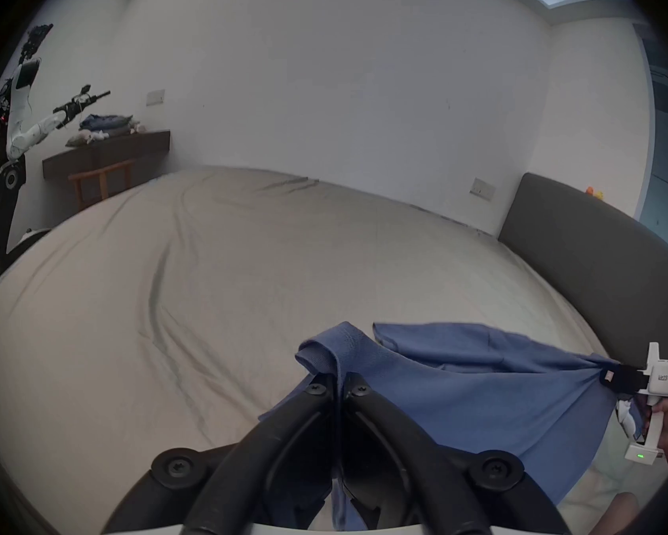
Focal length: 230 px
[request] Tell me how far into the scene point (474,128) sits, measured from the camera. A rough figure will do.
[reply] The depth is 0.96m.
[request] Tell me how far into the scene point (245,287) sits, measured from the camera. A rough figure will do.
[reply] The depth is 0.35m.
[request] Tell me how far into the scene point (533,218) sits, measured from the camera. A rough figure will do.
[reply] The depth is 0.93m.
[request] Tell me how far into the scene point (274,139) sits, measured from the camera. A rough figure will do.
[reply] The depth is 1.07m.
